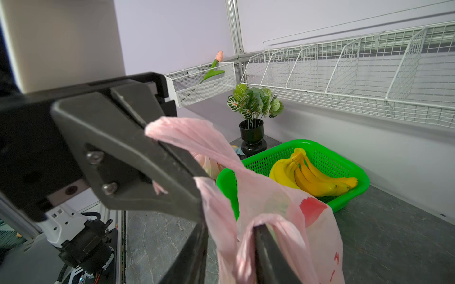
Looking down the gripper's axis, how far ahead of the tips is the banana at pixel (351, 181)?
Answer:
Approx. 23.9 centimeters.
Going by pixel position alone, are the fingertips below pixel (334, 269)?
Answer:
No.
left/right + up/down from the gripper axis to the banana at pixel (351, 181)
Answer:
You'd move 29.3 centimeters right and 17.2 centimeters down.
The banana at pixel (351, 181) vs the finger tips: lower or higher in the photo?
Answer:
In the photo, the banana at pixel (351, 181) appears higher than the finger tips.
